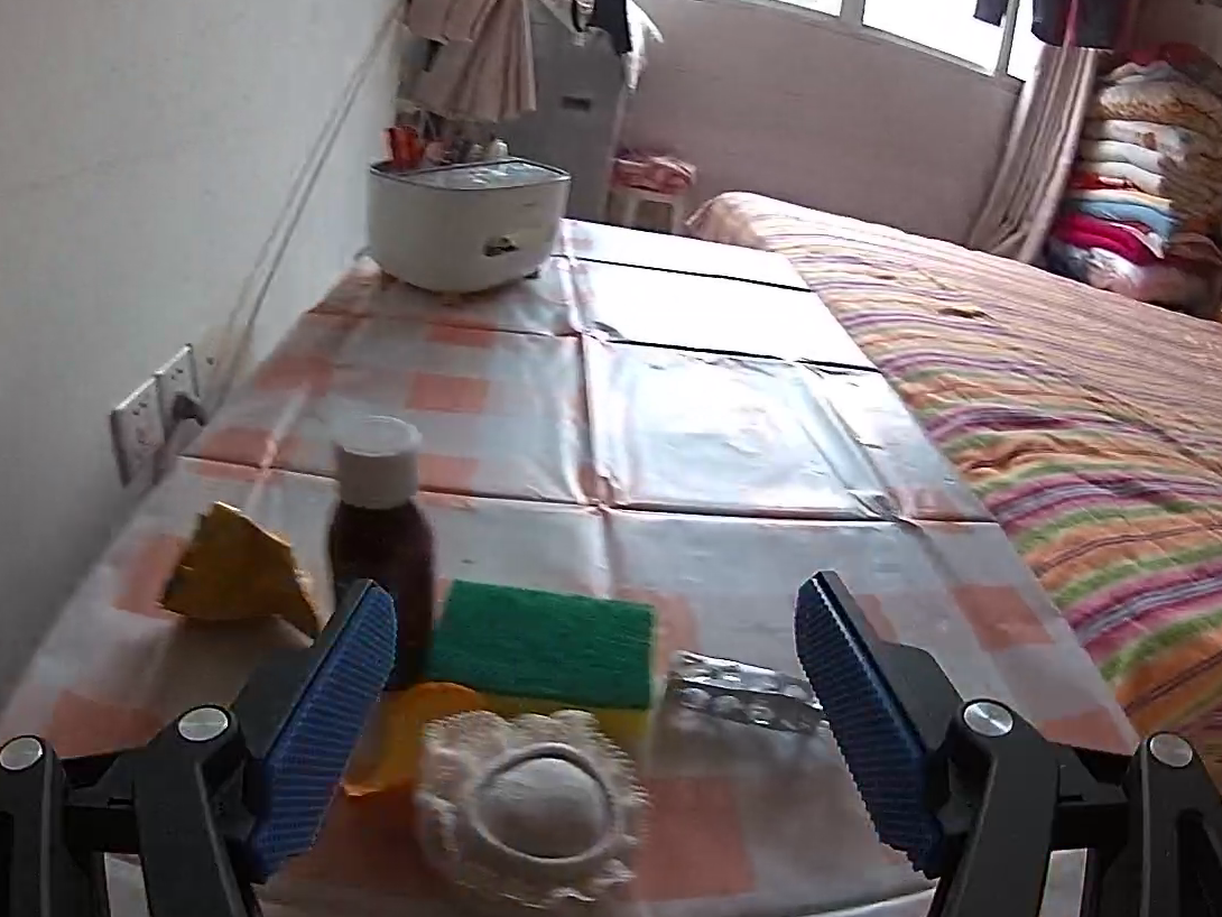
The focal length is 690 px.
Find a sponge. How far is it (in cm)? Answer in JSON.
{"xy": [498, 642], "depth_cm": 26.3}
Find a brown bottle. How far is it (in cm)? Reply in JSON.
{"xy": [380, 542], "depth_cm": 23.1}
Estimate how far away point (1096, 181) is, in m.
2.155
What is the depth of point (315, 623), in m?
0.269
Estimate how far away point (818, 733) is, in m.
0.270
